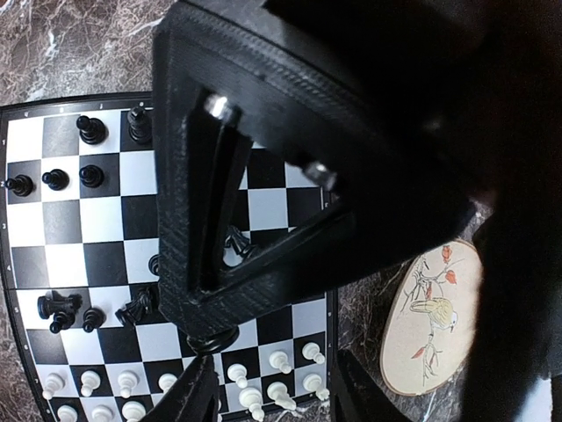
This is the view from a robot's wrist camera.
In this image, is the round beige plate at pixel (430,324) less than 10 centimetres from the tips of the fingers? no
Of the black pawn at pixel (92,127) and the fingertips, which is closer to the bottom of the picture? the fingertips
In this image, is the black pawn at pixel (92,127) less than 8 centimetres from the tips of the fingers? no
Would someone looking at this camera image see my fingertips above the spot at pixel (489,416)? yes
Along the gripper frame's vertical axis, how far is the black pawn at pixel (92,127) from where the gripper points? up 6.4 centimetres
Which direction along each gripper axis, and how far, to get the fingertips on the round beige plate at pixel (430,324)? right 18.9 centimetres, down 17.0 centimetres and forward 16.1 centimetres
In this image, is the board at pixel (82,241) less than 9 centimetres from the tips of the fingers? no
